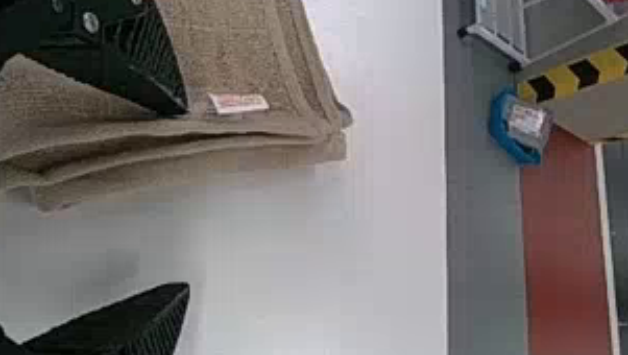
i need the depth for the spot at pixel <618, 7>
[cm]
~167.4 cm.
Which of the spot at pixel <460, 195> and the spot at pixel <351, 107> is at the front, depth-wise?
The spot at pixel <351, 107>.
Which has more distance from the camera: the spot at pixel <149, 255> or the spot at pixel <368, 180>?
The spot at pixel <368, 180>.
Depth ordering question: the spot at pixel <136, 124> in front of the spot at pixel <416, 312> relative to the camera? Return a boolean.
True
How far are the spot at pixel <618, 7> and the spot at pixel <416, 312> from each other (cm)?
~193.1 cm.
